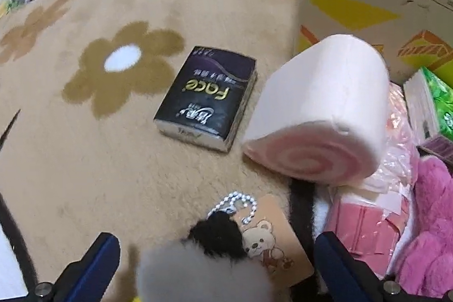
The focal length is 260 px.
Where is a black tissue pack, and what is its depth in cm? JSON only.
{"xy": [207, 97], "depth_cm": 14.6}
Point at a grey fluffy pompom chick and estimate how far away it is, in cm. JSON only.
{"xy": [201, 291], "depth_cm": 9.1}
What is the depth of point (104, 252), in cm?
9.3
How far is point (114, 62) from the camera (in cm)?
19.7
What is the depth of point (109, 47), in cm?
20.9
